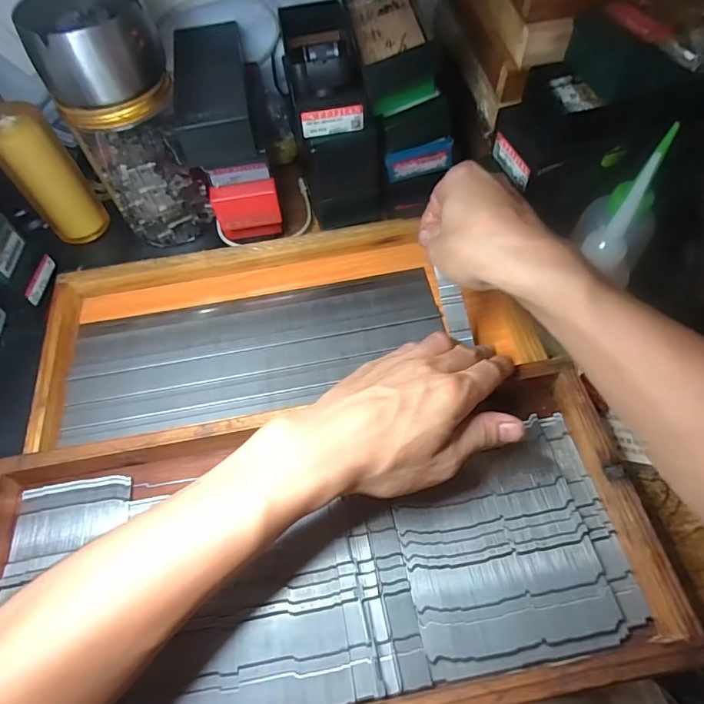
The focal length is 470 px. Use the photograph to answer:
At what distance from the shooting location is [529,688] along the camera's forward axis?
0.25 metres

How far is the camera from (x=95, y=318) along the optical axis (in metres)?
0.48

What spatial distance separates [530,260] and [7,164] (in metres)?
0.45

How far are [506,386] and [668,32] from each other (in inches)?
9.90

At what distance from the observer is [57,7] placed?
1.180ft

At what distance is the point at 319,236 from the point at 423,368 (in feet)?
0.76

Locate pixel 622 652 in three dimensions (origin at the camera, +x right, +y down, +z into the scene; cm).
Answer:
(15.1, 16.8, 26.1)

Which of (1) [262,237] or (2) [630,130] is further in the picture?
(1) [262,237]

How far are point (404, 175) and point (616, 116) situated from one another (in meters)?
0.18

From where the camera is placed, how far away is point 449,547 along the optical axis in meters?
0.31

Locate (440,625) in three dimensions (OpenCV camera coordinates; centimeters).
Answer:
(5.4, 16.9, 28.8)

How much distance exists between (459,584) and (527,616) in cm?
4.4

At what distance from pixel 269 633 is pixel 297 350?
229 millimetres

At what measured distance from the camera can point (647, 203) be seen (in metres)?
0.37

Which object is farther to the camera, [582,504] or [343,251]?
[343,251]

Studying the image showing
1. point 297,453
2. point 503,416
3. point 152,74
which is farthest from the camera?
point 152,74

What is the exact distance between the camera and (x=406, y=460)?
263 millimetres

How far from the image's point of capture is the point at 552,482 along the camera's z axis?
13.04 inches

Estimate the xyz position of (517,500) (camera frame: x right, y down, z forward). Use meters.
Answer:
(0.115, 0.103, 0.324)

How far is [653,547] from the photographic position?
28.4cm

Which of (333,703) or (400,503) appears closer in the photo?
(333,703)

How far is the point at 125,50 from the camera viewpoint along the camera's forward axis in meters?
0.36

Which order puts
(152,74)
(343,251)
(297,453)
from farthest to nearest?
1. (343,251)
2. (152,74)
3. (297,453)
